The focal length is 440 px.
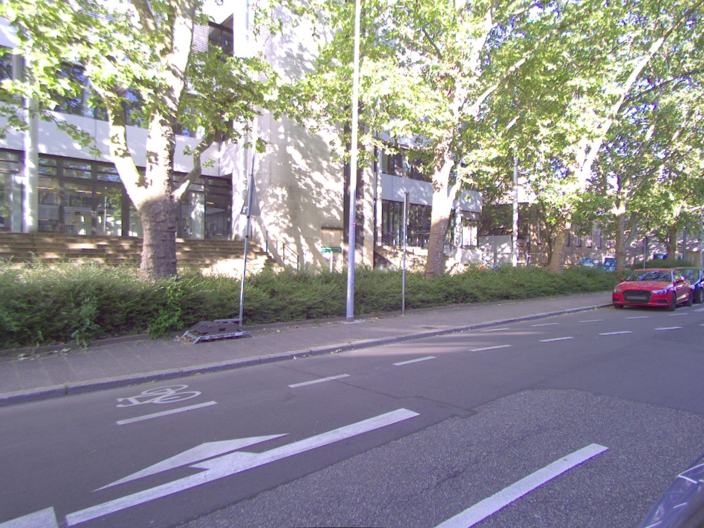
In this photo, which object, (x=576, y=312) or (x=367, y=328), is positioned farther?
(x=576, y=312)

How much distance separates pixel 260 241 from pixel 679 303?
51.6ft

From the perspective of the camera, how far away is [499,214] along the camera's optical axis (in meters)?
42.0

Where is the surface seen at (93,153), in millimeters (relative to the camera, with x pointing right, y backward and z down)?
(-6395, -10601, -2636)

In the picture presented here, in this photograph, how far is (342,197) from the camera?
21.0 metres

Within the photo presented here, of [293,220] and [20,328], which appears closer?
[20,328]

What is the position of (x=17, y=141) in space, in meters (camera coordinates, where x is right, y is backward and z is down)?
(-12.93, -16.51, -4.57)

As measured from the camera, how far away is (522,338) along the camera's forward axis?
8.98m

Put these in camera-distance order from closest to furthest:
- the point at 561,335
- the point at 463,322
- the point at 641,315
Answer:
the point at 561,335 → the point at 463,322 → the point at 641,315

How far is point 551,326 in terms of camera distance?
423 inches

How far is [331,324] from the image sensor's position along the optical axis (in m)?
9.87

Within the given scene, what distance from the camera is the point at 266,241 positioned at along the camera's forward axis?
18477 millimetres

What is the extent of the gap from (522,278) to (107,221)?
64.9 feet

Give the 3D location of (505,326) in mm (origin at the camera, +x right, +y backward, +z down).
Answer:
(3764, -10861, 1475)

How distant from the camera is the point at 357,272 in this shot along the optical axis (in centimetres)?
1287

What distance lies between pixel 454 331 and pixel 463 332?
35 centimetres

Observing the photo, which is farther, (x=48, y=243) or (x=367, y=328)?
(x=48, y=243)

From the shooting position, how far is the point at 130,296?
24.8 ft

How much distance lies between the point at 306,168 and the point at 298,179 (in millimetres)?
664

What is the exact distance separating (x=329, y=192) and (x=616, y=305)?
41.0ft

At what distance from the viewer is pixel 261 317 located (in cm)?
927

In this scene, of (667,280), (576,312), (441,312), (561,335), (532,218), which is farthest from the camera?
(532,218)

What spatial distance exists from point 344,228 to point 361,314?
10492 millimetres
